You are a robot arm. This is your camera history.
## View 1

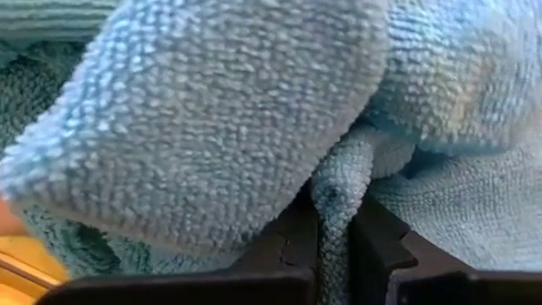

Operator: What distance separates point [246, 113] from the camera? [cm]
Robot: 7.3
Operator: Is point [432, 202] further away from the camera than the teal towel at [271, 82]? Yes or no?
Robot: yes
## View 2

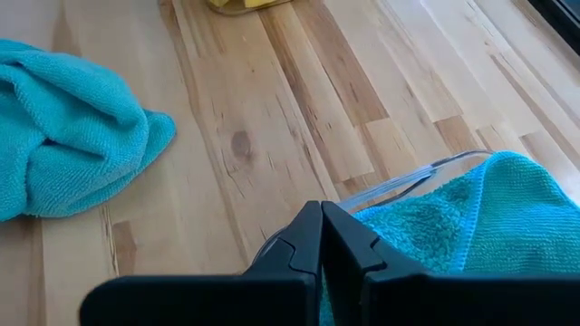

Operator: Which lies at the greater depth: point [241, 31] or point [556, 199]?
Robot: point [241, 31]
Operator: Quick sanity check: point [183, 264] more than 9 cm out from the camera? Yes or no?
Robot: yes
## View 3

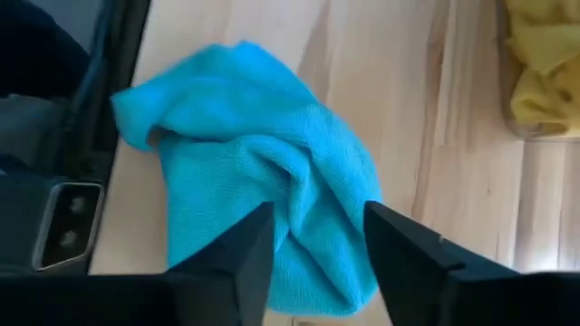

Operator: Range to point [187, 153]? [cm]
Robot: 16.6
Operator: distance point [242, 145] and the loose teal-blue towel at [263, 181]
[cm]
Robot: 2.4
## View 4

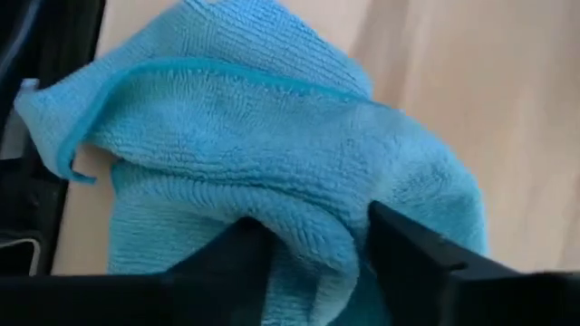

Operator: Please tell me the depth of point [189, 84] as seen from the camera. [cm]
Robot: 10.2
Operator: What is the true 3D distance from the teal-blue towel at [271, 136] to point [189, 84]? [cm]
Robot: 3.5
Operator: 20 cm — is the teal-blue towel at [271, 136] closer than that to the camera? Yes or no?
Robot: yes
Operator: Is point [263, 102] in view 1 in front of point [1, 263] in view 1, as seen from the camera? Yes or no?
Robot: yes
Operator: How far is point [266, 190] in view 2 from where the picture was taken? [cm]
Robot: 25.0
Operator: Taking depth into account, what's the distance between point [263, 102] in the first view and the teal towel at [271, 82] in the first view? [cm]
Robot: 0.4
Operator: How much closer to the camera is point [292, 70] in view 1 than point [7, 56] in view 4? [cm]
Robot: 4.7
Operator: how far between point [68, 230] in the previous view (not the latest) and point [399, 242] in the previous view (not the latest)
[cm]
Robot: 17.0
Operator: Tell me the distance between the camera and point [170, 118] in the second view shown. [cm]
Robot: 25.4
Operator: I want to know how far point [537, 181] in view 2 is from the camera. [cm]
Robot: 15.7
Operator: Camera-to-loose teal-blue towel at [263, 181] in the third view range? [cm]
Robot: 16.6
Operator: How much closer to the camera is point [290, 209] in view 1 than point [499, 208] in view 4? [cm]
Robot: 4.2
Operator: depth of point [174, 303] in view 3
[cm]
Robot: 3.5
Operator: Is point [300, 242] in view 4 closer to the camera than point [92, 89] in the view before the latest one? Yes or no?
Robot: yes
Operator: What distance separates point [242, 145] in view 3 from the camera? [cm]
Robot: 15.6
